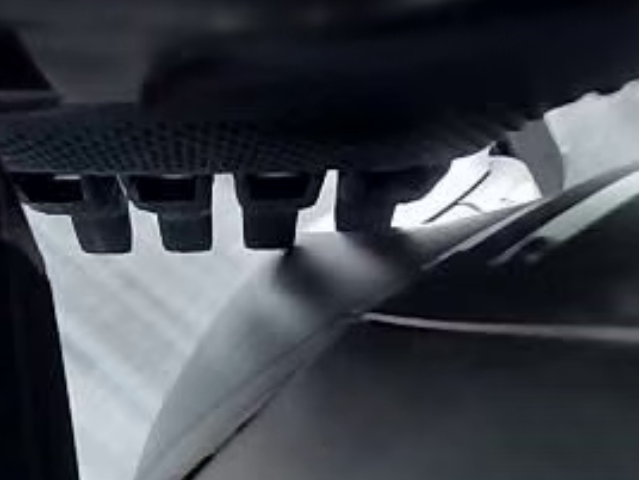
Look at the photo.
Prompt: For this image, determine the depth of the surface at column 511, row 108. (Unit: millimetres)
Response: 73 mm

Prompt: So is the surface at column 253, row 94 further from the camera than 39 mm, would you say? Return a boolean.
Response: true

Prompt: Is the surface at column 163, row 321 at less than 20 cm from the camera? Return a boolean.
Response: false

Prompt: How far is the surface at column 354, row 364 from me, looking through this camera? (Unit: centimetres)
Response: 8.2 cm

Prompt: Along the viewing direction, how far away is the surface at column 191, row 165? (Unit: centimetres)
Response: 7.7 cm

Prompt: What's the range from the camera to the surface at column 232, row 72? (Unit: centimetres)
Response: 5.9 cm

